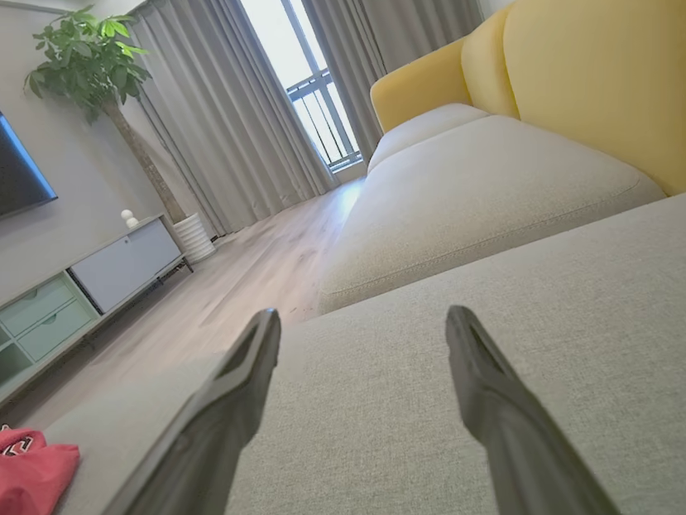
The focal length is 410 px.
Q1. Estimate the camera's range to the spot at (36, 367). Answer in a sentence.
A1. Measured from the camera, the spot at (36, 367) is 75.5 inches away.

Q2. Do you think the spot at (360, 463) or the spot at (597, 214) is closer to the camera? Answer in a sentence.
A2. Looking at the spot at (360, 463) and the spot at (597, 214), the camera sits closer to the spot at (360, 463).

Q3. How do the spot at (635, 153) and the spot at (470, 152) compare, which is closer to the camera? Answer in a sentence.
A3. When the spot at (635, 153) and the spot at (470, 152) are compared by distance to the camera, the closer is the spot at (635, 153).

